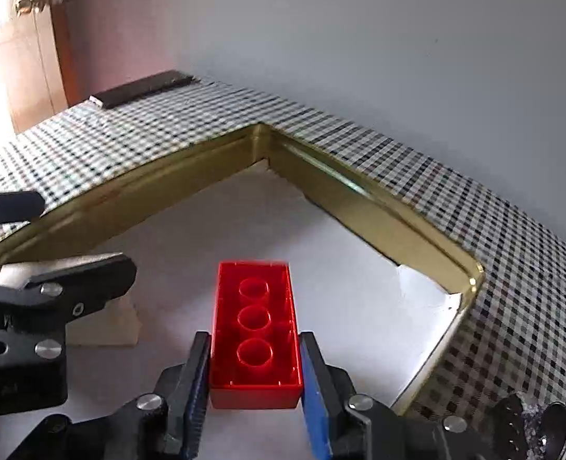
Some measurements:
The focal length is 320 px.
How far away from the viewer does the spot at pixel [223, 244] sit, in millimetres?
Maybe 208 mm.
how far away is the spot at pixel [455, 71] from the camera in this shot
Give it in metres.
Maybe 0.296 m.
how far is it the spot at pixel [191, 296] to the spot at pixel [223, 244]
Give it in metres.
Looks like 0.045 m.
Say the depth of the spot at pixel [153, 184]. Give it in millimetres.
It's about 204 mm away.
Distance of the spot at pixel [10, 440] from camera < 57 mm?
no
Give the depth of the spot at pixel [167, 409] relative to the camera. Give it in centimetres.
Somewhere near 6.8 cm.
